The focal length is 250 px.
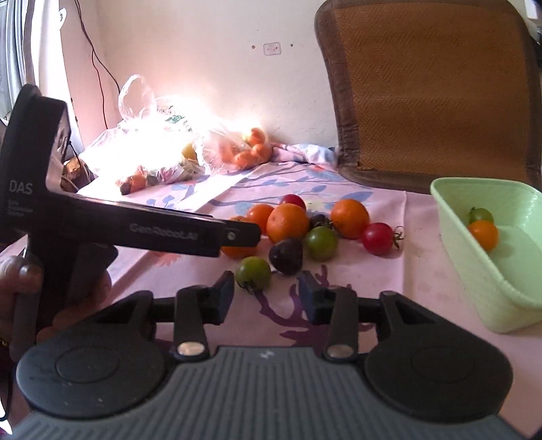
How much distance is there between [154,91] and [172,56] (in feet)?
0.379

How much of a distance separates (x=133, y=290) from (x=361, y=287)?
197 millimetres

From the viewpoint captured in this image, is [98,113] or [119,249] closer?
[119,249]

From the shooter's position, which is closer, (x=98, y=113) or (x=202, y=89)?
(x=202, y=89)

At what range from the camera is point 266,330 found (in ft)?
0.525

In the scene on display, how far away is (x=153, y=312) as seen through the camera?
0.254 ft

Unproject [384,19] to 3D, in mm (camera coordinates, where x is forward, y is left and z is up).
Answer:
(259, -178, 294)

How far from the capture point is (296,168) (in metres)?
0.420

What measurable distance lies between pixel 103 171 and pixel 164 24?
37.4cm

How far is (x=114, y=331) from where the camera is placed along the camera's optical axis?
55 millimetres

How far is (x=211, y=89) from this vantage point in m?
0.486

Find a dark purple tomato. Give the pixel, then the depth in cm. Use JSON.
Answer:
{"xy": [286, 256], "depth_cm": 19.6}

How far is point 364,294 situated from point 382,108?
0.309 meters

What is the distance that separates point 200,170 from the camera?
0.434 meters

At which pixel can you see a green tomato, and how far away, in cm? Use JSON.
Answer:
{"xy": [253, 272], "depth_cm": 18.3}

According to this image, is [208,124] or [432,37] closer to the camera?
[432,37]

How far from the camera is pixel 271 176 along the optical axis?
0.397m

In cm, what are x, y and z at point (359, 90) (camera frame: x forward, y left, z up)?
(34.9, -15.2, 20.2)

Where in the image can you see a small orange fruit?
(483, 234)

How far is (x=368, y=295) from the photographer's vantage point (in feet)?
0.555

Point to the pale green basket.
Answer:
[487,271]
